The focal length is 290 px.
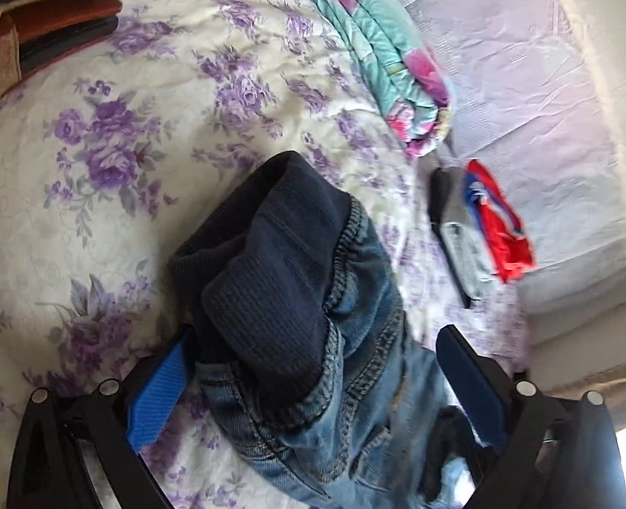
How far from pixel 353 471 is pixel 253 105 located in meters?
0.209

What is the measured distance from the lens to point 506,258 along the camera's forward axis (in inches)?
18.68

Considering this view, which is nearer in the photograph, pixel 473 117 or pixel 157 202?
pixel 157 202

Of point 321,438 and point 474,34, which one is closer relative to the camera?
point 321,438

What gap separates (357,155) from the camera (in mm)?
261

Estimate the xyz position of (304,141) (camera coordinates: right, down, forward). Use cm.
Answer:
(-0.6, -8.2, 19.7)

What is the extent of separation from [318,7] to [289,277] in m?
0.451

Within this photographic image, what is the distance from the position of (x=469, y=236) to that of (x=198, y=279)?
48.2 cm

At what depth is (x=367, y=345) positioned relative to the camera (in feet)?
0.382

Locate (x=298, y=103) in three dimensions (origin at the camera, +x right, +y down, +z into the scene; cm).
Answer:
(-1.2, -11.9, 20.4)

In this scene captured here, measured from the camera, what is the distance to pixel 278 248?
89 mm

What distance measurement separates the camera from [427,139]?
40.0 centimetres

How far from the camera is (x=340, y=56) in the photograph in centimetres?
31.2

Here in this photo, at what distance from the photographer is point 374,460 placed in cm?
12.1

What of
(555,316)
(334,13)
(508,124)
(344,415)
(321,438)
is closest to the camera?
(321,438)

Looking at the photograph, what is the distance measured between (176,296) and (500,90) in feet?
2.891

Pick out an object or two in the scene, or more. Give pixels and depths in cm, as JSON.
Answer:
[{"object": "purple-flowered bedsheet", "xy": [87, 176], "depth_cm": 7.3}, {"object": "dark navy ribbed waistband", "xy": [269, 269], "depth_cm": 7.9}]

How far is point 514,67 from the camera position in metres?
0.509
